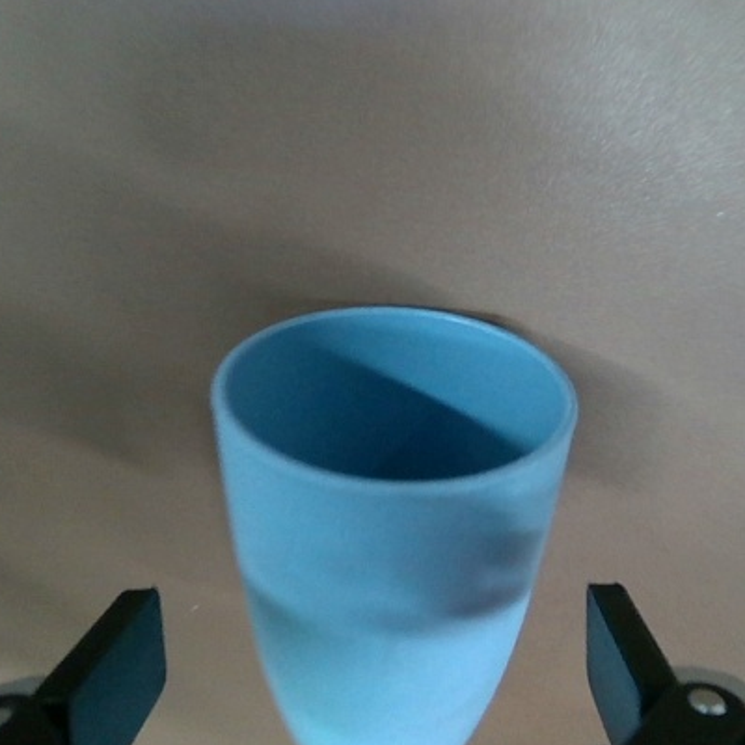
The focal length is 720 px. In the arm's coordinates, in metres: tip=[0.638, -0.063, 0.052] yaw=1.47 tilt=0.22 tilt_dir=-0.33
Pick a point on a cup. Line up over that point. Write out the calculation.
Cup: at (392, 436)
Going straight down, the gripper lands at: (376, 598)
Offset right in the picture ≈ 0.000 m
Offset up in the picture ≈ 0.020 m
Picture right, in the arm's axes = (cos(yaw), sin(yaw)) = (cos(1.47), sin(1.47)) = (0.101, 0.995)
Picture up, in the arm's axes = (-sin(yaw), cos(yaw)) = (-0.995, 0.101)
Move = offset right * picture right + offset up * picture up = 0.000 * (0.101, 0.995) + 0.020 * (-0.995, 0.101) = (-0.020, 0.002) m
New position = tip + move = (0.638, -0.063) + (-0.020, 0.002) = (0.618, -0.061) m
Distance to move = sqrt((-0.020)^2 + 0.002^2) = 0.02010 m
Lined up already (within 0.02 m)? 0.02010 >= 0.02, so no
